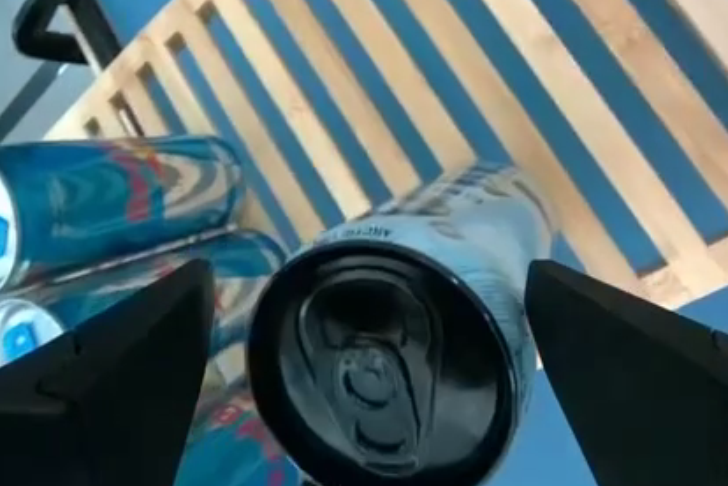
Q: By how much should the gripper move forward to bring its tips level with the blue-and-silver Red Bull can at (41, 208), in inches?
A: 3 inches
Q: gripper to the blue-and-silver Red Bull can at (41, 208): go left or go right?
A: left
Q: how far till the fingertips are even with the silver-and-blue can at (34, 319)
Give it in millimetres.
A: 61 millimetres
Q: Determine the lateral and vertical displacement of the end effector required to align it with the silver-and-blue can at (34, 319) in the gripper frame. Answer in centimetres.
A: 10 centimetres to the left, then 5 centimetres down
